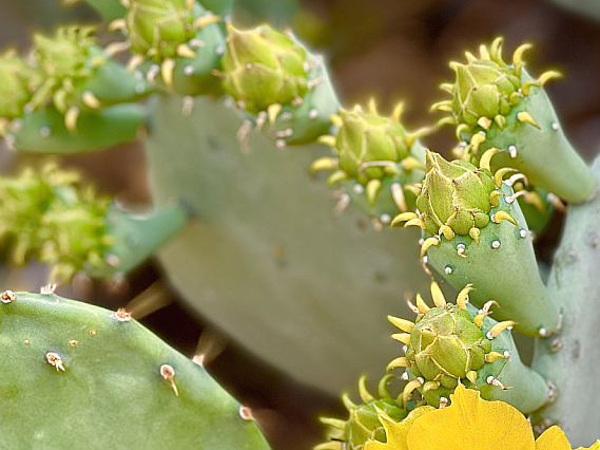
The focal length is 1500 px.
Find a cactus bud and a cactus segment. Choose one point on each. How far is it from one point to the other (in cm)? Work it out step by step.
Cactus bud: at (515, 123), depth ≈ 37.4 cm
Cactus segment: at (273, 246), depth ≈ 48.1 cm
Gap across the image ≈ 6.5 cm
Depth gap = 48.1 − 37.4 = 10.7 cm
Total distance = √(gap across the image² + depth gap²) = √(6.5² + 10.7²) = 12.5 cm
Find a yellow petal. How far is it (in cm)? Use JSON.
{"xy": [472, 444], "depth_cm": 34.5}
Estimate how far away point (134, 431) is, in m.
0.378
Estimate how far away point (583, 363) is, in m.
0.379
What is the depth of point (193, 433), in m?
0.383
